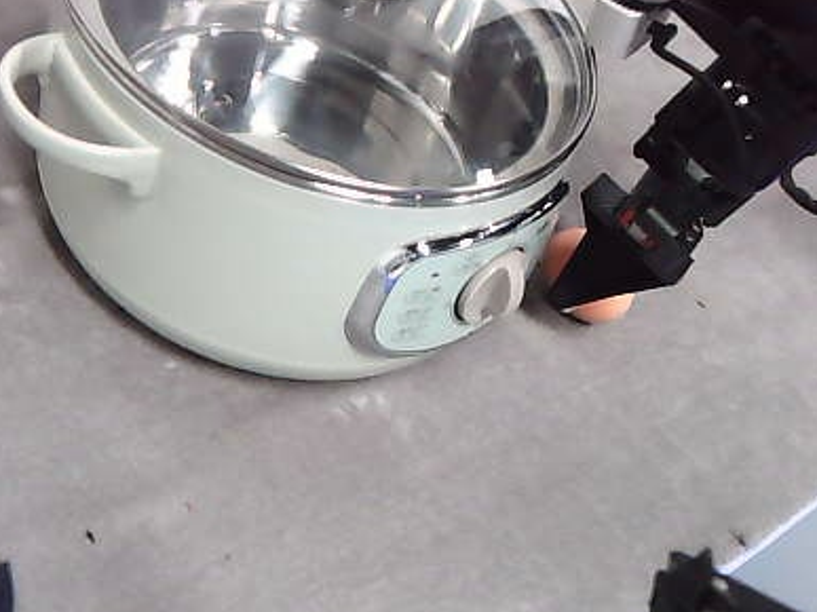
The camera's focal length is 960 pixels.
To move the sage-green pot at (283,205) toward the middle of the image, do I slide it right or left?
Answer:
right
Suppose a robot must pull the sage-green pot at (283,205), not push it, so it ends up further off-centre in the image. Which side of the sage-green pot at (283,205) should the gripper hold, right or left?
Answer:
left
